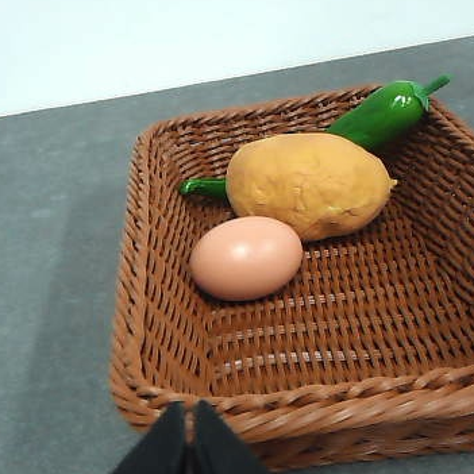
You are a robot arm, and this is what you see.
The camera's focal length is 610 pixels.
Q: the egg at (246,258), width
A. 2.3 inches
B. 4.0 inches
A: A.
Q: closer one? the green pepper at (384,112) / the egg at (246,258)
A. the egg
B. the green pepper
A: A.
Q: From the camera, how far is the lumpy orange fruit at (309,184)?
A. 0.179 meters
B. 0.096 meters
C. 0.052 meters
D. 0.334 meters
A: D.
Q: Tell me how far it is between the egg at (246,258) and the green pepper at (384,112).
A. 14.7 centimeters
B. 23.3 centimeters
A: A.
